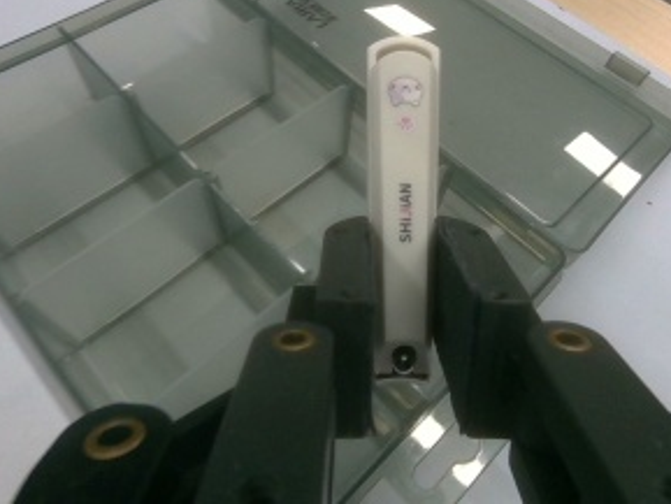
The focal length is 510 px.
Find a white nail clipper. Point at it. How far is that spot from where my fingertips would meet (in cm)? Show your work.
Where the fingertips would meet: pixel (394, 254), depth ≈ 11.2 cm
White nail clipper: pixel (405, 56), depth ≈ 8.6 cm
Ahead = object depth − fingertip depth = 8.6 − 11.2 = -2.6 cm
Right of the fingertips ≈ 0.0 cm
Down from the fingertips ≈ -3.5 cm
Distance = √(ahead² + right² + down²) = √((-2.6)² + 0.0² + (-3.5)²) = 4.4 cm
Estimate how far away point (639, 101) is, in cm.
24.5
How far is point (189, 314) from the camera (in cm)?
17.8
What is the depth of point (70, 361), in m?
0.167
